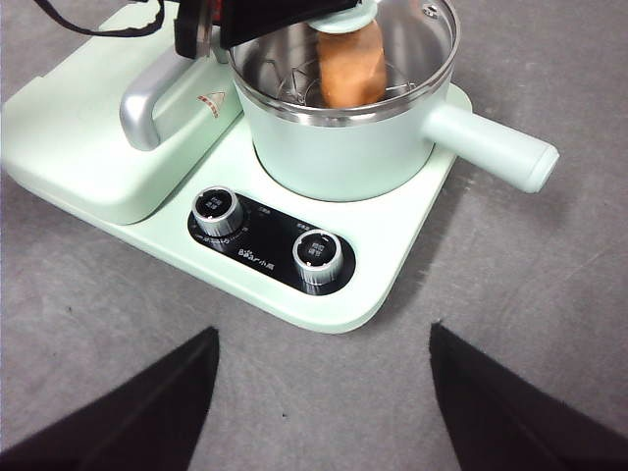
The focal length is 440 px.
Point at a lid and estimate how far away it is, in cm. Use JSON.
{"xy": [417, 39], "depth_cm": 33.8}
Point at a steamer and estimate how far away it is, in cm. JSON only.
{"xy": [342, 147], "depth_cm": 28.8}
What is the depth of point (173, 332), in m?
0.35
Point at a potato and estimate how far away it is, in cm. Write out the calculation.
Pixel: (350, 61)
Edges: (320, 67), (385, 62)
Apparent span = √((385 - 320)² + (67 - 62)²) = 65 px
Physical span ≈ 4.5 cm
Distance = focal length · physical span / apparent span = 440 · 4.5 / 65 = 30.5 cm
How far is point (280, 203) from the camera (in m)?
0.34
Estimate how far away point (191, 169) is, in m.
0.36
